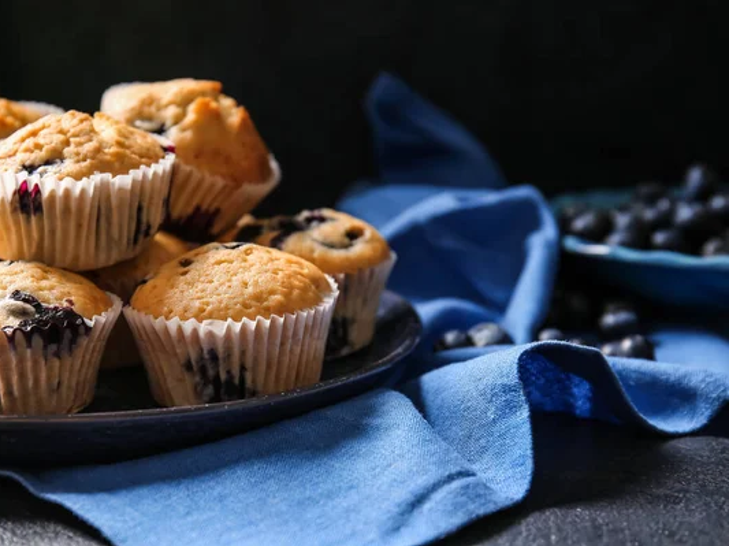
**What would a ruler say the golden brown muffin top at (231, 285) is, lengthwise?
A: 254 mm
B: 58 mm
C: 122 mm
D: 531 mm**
B

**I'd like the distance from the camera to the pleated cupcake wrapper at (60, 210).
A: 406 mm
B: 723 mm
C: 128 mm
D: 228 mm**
A

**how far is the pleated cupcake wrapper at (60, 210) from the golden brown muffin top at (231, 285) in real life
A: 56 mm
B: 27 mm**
A

